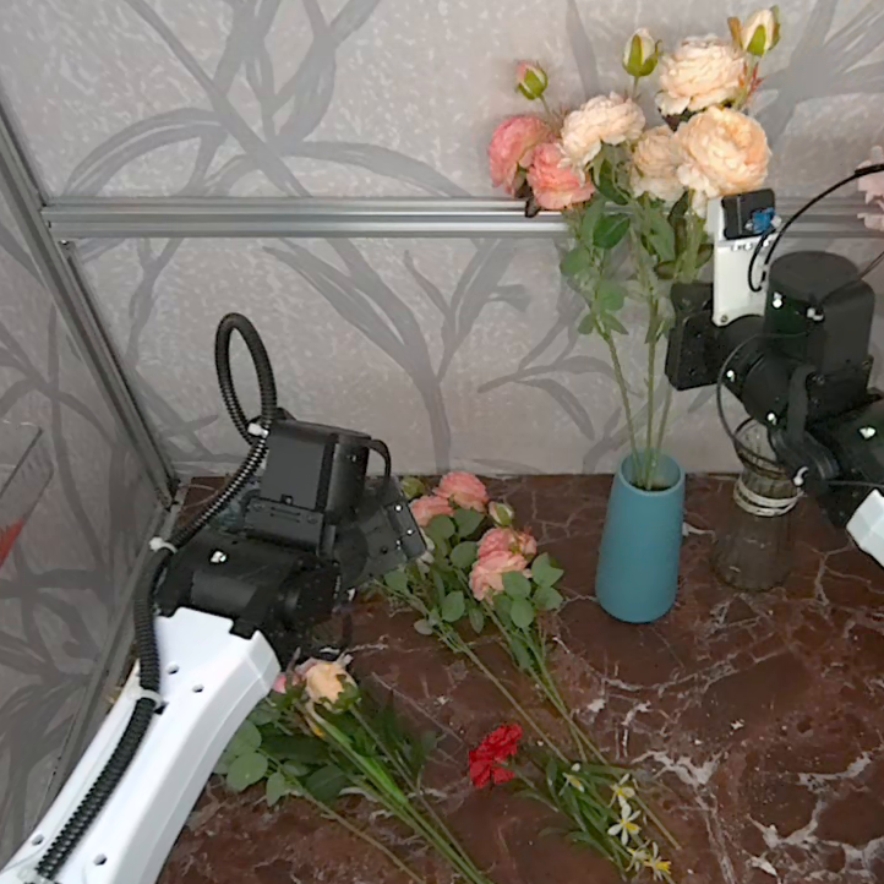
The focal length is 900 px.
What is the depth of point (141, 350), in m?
1.108
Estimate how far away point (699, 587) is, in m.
1.120
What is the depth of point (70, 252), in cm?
98.7
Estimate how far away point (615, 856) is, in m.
0.889
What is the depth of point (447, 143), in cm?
92.5
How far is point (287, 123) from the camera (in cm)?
90.6
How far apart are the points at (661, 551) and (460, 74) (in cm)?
52.6
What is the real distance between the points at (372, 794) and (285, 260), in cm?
60.0
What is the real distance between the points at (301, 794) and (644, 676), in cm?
39.5
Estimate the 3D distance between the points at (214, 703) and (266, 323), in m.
0.725
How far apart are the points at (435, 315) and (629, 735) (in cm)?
54.3
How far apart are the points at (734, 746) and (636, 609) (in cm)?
19.8
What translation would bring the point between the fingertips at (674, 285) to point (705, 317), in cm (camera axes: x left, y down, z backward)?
-1.2, 5.2, 9.1
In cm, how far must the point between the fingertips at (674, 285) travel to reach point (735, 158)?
13.4
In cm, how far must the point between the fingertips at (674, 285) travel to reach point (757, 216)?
13.9
